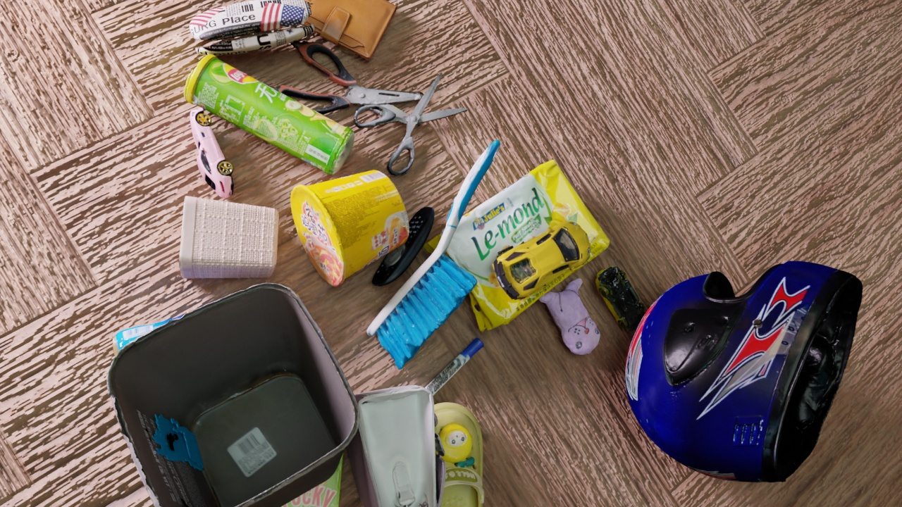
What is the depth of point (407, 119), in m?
0.937
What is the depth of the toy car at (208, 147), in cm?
84.4
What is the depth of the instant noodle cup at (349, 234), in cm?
84.3
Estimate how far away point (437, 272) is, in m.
0.814
